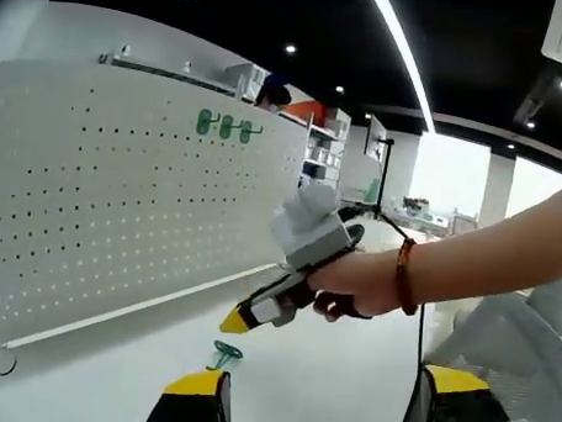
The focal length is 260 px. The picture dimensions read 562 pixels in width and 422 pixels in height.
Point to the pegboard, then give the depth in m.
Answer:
(106, 194), 0.315 m

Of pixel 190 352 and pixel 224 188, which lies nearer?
pixel 190 352

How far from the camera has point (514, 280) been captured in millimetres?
145

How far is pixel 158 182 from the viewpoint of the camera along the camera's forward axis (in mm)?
383

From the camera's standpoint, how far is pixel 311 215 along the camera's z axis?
24.3 centimetres

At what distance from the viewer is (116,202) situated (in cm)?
33.0

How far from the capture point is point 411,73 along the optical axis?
272.6 cm

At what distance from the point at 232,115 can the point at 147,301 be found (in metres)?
0.37

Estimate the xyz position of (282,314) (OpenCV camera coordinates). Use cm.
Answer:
(0.0, 10.3, 25.0)

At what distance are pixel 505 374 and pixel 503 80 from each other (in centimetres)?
401.5

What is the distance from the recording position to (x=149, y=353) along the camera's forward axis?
284 millimetres

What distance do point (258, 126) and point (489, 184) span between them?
5.83m

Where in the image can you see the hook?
(223,352)

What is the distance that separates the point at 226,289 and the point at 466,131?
231.78 inches

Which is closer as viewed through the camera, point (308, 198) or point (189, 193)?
point (308, 198)

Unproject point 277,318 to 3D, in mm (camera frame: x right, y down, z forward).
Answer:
(-5, 112, 258)

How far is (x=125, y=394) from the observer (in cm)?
20.3

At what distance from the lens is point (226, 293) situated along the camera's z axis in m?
0.50

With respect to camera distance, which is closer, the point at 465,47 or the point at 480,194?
the point at 465,47
